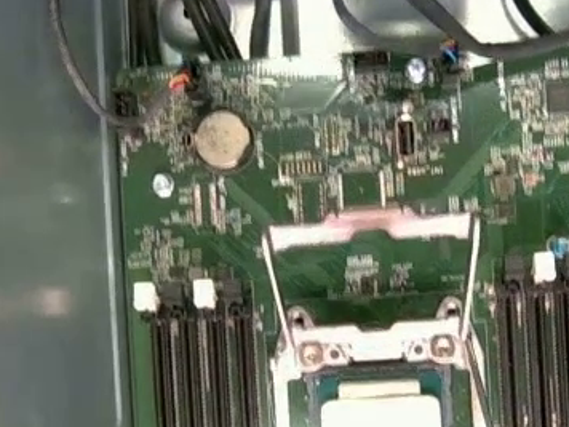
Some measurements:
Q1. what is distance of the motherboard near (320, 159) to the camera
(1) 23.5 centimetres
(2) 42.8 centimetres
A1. 1

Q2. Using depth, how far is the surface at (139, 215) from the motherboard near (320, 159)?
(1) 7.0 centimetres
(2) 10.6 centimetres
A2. 1

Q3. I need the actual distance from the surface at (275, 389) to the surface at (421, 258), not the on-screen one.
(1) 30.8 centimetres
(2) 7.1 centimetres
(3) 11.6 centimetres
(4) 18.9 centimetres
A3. 2

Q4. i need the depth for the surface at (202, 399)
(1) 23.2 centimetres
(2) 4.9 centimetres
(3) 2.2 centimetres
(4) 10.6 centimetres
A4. 1

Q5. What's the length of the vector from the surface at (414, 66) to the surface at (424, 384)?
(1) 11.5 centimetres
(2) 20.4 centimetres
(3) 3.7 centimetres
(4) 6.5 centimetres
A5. 1

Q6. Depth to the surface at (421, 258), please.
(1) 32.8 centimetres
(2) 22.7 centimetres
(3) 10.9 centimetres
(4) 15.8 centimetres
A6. 2

